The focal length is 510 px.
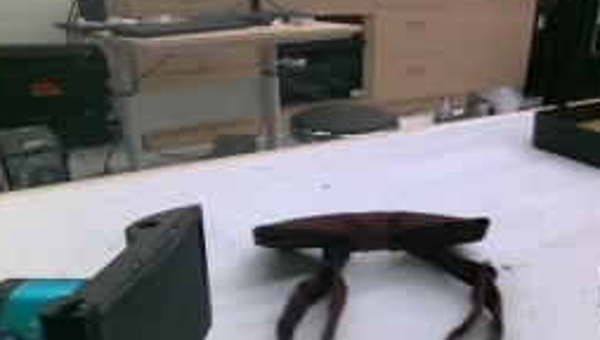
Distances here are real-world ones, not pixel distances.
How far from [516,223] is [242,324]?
0.610 ft

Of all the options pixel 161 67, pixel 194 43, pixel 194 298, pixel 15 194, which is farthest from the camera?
pixel 161 67

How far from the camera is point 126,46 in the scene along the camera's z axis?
140.4 centimetres

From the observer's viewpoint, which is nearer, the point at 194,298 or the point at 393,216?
the point at 194,298

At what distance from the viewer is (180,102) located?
1.929 meters

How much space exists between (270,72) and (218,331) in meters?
1.911

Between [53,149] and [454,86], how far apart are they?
2457mm

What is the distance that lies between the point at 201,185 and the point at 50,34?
2.787 m

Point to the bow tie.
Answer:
[386, 308]

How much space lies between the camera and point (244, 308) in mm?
240

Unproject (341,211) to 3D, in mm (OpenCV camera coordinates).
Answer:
(28, 28, 340)

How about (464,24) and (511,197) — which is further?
(464,24)

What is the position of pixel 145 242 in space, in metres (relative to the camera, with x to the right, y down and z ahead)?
(-0.024, 0.012, 0.084)

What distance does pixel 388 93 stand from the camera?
3.096 metres

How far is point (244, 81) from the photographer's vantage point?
6.804ft

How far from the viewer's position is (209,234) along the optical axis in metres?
0.315

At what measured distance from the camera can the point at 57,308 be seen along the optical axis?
65 millimetres

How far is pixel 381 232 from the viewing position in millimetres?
260
